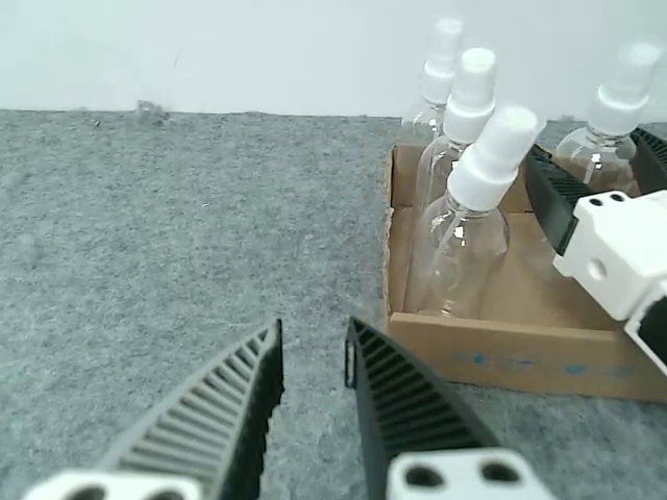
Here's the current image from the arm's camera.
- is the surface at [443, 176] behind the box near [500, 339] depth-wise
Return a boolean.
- True
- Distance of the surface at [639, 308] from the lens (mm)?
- I'd say 186 mm.
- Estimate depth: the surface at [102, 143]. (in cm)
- I'd estimate 41.4 cm.
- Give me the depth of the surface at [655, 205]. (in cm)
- The depth is 20.0 cm.
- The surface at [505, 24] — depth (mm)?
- I'd estimate 386 mm.
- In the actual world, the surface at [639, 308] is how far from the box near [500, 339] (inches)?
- Roughly 2.2 in in a straight line.
